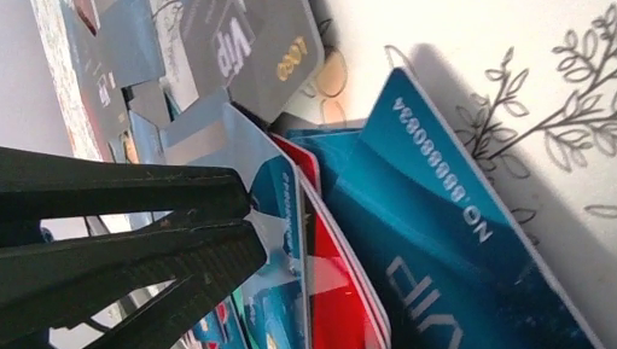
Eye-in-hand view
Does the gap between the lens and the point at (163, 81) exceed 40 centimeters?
No
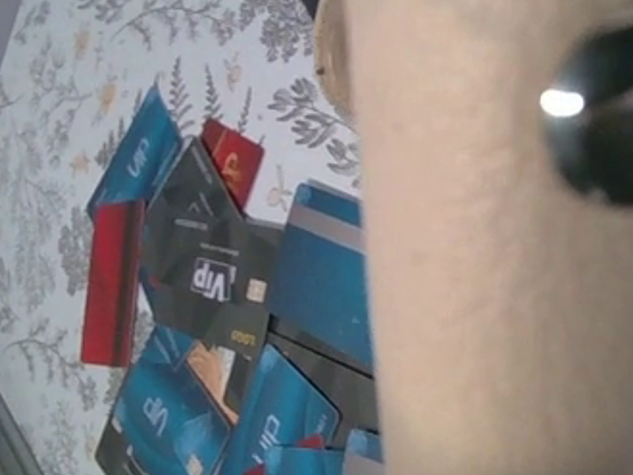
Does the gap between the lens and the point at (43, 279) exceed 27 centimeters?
Yes
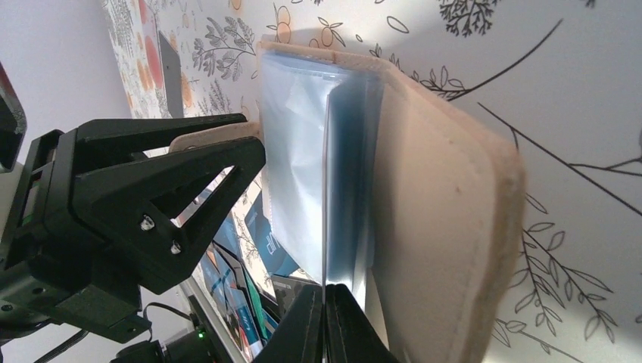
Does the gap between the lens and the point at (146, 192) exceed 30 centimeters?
No
